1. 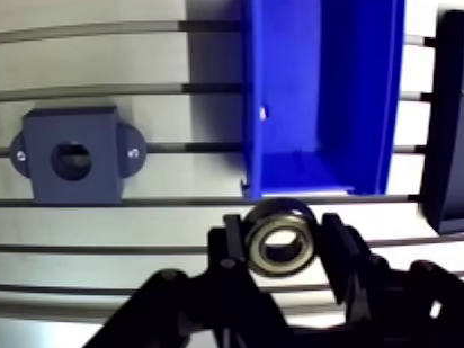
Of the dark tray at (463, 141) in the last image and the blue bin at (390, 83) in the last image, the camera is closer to the blue bin.
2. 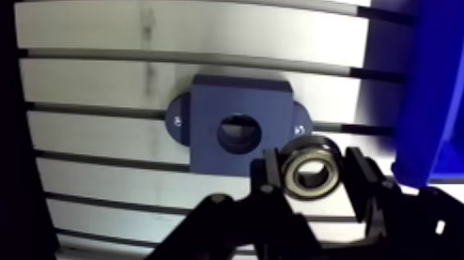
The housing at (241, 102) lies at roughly 263 millimetres from the camera.
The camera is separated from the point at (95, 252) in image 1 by 389 millimetres.
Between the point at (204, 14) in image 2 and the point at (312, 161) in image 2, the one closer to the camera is the point at (312, 161) in image 2.
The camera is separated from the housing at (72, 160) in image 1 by 339 millimetres.
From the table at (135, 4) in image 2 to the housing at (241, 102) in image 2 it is 110 millimetres.
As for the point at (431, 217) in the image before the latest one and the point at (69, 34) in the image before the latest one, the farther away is the point at (431, 217) in the image before the latest one.
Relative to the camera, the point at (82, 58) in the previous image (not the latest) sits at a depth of 317 millimetres.
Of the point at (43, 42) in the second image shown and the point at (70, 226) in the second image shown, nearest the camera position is the point at (43, 42) in the second image shown.
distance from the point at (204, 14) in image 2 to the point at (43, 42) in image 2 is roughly 139 millimetres
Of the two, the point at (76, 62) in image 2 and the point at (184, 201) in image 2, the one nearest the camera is the point at (76, 62) in image 2.
